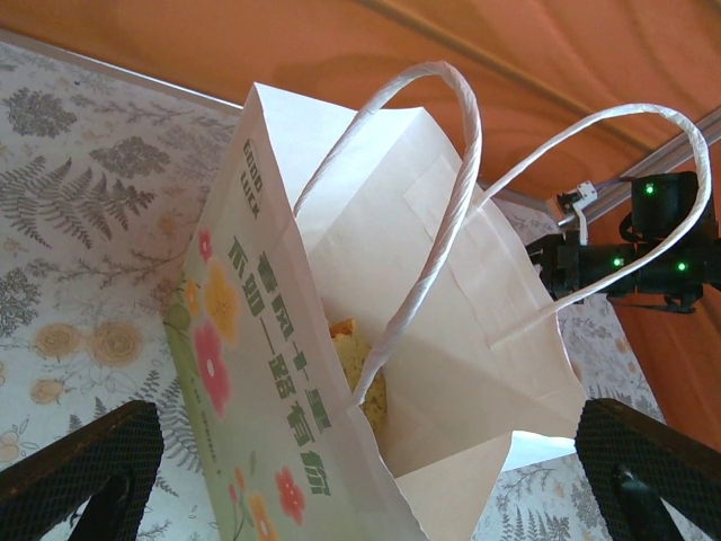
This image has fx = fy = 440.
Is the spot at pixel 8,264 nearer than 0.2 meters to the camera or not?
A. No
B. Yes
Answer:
A
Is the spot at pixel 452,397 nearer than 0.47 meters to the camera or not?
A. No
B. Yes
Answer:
B
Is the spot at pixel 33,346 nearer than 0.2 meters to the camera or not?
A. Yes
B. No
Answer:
B
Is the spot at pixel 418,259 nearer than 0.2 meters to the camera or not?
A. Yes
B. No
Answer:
B
